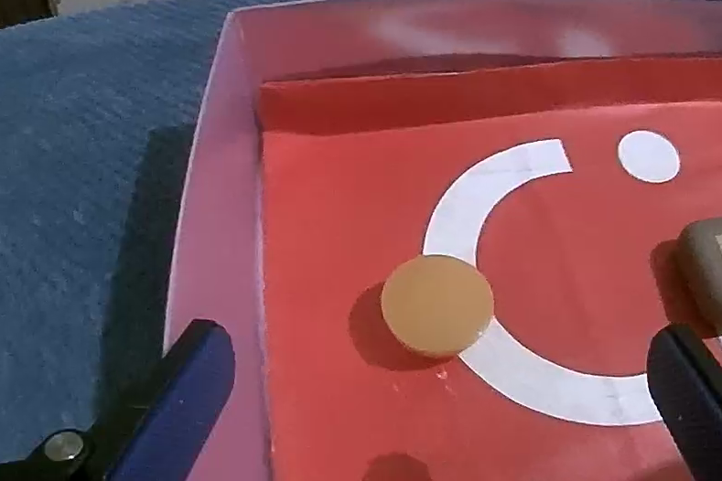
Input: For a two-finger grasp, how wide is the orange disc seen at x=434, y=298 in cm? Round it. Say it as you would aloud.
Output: four centimetres
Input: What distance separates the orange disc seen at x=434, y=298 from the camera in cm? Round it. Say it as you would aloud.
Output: nineteen centimetres
